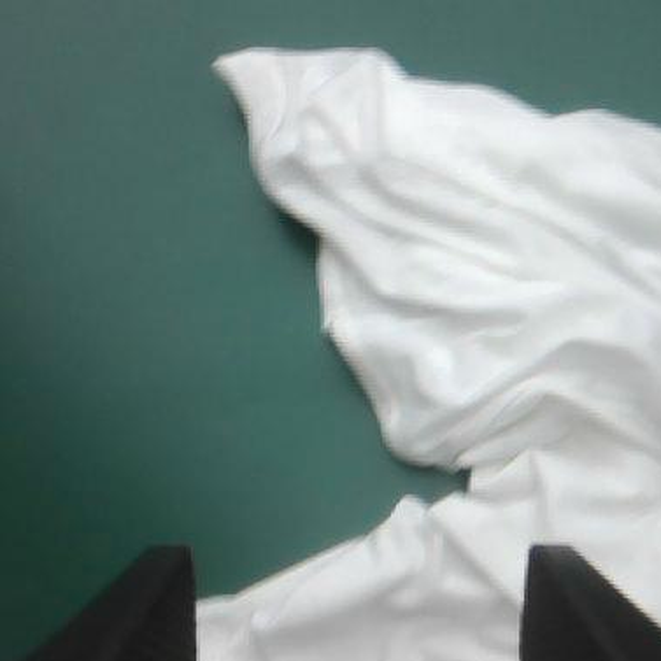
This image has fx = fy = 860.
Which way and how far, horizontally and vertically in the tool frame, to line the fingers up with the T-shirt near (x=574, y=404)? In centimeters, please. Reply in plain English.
The in-plane displacement from the gripper axis to the T-shirt near (x=574, y=404) amounts to 10.4 cm right and 8.5 cm down.
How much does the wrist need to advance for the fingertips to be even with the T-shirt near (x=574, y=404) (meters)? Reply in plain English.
Depth-wise, along the approach, the T-shirt near (x=574, y=404) lies in front of the fingers by 0.278 m.
